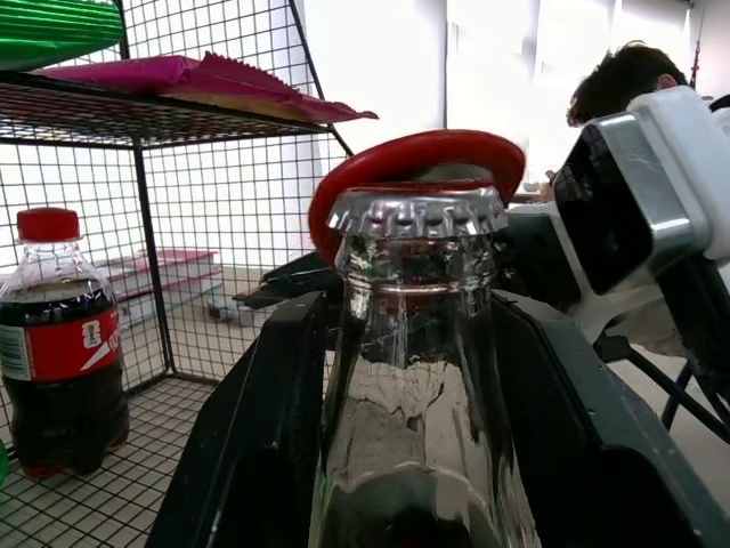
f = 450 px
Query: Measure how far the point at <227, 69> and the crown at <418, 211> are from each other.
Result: Approximately 14 centimeters
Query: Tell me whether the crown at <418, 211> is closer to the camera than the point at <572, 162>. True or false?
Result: True
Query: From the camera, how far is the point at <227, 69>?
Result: Approximately 17 centimeters
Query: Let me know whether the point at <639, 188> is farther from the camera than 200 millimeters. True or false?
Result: False
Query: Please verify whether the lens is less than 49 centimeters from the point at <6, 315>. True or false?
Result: True
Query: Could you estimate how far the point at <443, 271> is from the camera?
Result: Approximately 8 centimeters
